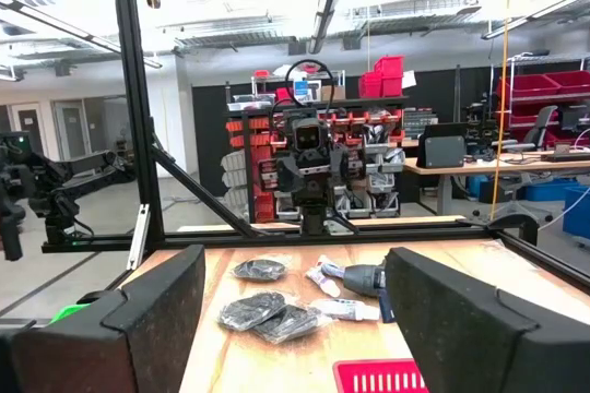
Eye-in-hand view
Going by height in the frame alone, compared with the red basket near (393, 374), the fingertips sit higher.
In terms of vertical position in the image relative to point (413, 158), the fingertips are further down.
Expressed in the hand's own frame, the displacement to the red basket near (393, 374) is 10.2 centimetres right, 18.4 centimetres down and 12.5 centimetres forward.
